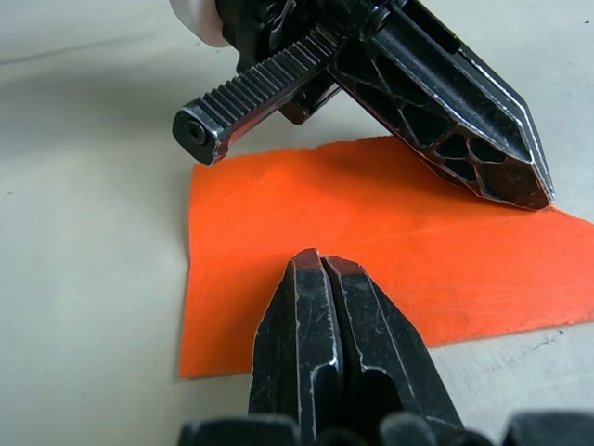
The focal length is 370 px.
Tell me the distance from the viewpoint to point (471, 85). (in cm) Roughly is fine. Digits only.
10
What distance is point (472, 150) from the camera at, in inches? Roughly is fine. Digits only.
4
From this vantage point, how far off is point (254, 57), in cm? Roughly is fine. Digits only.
11
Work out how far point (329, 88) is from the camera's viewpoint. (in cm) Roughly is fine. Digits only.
12
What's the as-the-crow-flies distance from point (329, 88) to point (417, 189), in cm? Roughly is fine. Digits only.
4
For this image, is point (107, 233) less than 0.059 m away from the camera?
no
